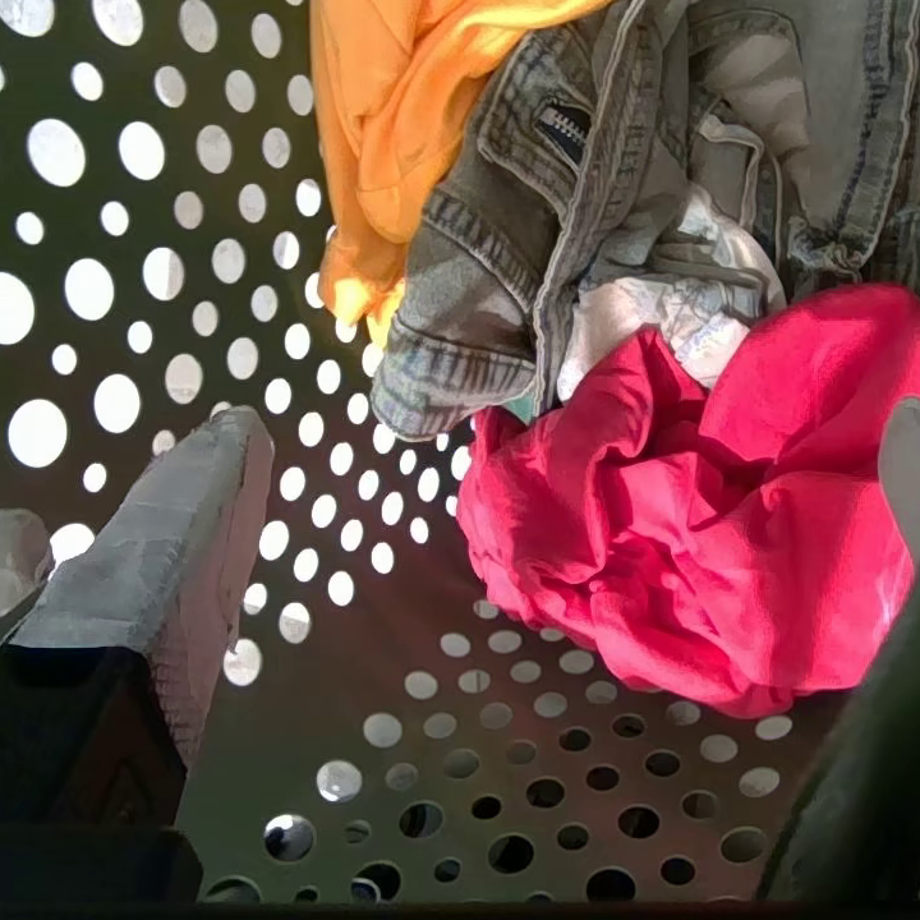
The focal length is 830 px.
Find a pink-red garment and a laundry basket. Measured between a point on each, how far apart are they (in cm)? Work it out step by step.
Pink-red garment: at (677, 521), depth ≈ 31.6 cm
Laundry basket: at (64, 142), depth ≈ 24.0 cm
Offset in the image plane ≈ 22.7 cm
Depth offset = 31.6 - 24.0 = 7.6 cm
Total distance = sqrt(offset in the image plane^2 + depth offset^2) = sqrt(22.7^2 + 7.6^2) = 23.9 cm
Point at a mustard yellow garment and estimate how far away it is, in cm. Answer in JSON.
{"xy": [405, 53], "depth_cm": 29.2}
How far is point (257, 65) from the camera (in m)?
0.30
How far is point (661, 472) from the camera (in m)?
0.31
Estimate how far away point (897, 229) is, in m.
0.31
